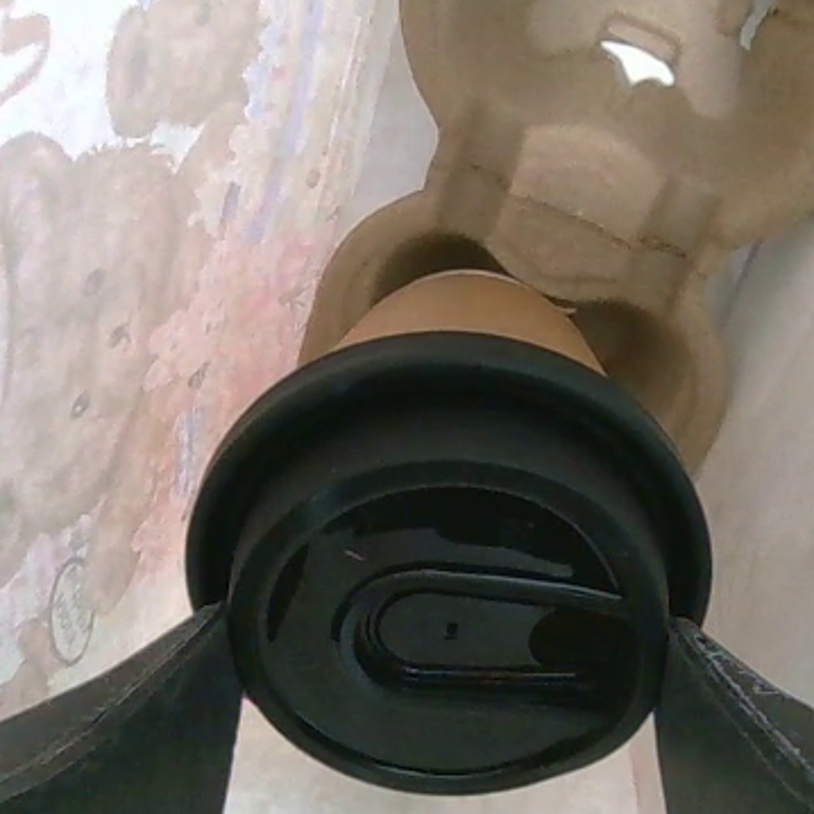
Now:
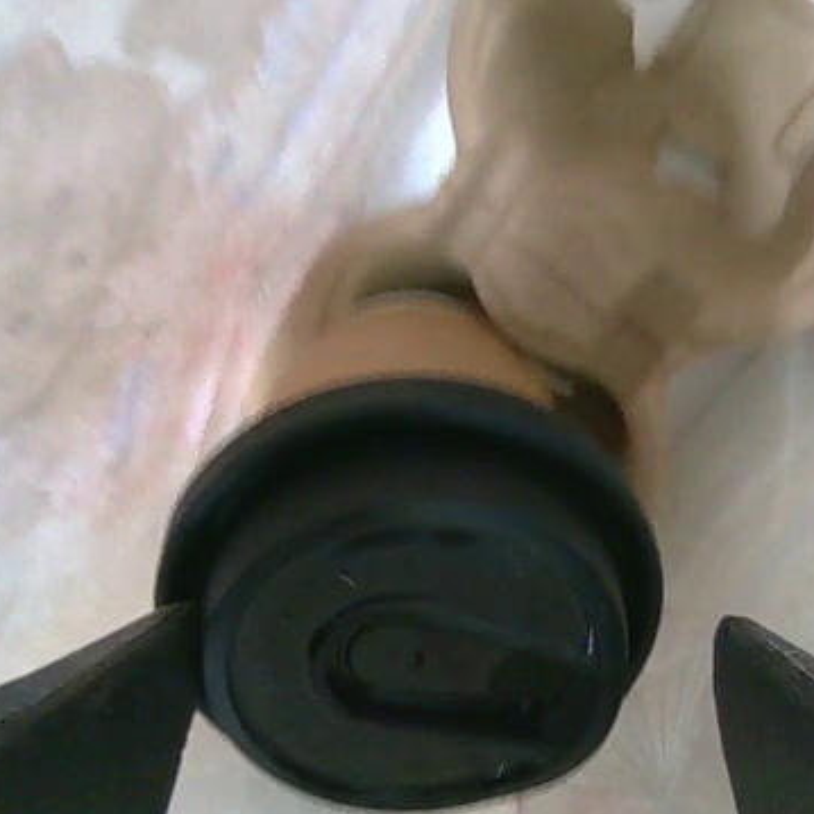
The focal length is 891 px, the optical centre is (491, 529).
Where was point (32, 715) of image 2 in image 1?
on the gripper
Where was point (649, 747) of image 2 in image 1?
hidden
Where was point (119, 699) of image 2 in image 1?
on the gripper
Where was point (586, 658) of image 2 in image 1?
moved
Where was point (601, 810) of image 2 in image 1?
hidden
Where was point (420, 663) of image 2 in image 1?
moved
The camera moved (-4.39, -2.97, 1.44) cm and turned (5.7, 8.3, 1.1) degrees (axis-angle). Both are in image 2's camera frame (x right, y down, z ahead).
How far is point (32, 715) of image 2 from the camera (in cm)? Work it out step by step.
Same point in image 1: it moves with the camera, so can't triangulate
Depth by eye ~ 9.6 cm
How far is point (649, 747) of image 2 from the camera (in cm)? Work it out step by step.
Same point in image 1: hidden, so can't triangulate
Depth by eye ~ 27.5 cm
